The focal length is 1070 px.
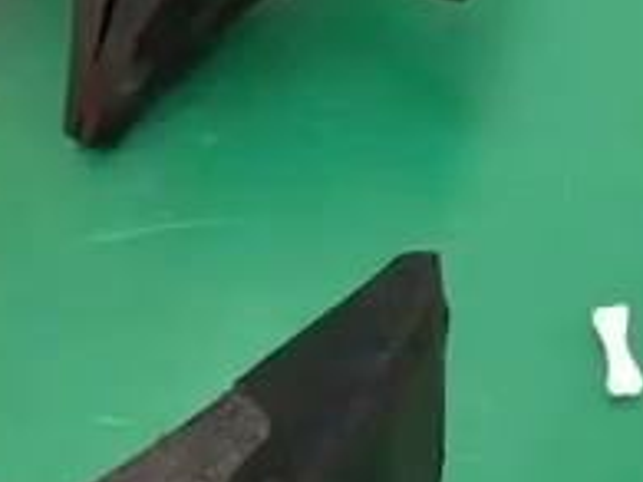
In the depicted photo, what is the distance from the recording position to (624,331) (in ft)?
0.895

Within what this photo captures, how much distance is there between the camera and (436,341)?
0.305 ft

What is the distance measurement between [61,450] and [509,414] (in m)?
0.107

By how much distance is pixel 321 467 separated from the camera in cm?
6.7

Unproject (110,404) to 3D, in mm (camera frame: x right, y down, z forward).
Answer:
(-49, 39, 276)

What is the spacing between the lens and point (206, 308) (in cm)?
29.0

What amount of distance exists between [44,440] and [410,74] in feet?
0.482

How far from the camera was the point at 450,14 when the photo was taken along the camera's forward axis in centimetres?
34.5

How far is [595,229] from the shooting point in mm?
292

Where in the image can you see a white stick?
(621, 351)

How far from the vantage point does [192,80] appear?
0.336 meters

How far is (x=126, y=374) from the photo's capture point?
28.1 centimetres

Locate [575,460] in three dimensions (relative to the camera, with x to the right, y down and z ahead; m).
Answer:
(0.061, 0.052, 0.256)

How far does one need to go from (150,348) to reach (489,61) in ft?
0.443
